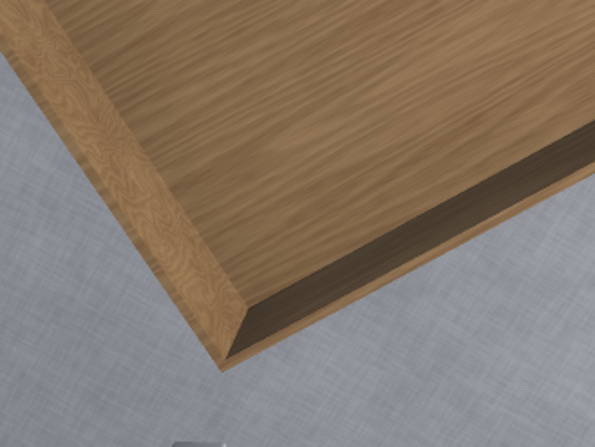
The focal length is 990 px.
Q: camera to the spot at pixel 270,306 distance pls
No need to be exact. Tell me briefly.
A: Roughly 45 cm from the viewpoint.
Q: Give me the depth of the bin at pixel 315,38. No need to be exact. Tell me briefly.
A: Roughly 43 cm.
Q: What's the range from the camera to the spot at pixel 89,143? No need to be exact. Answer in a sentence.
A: The camera is 40 cm from the spot at pixel 89,143.
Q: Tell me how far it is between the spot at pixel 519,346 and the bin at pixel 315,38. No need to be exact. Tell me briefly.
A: About 17 cm, straight-line.
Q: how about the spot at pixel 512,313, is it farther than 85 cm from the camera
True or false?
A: False
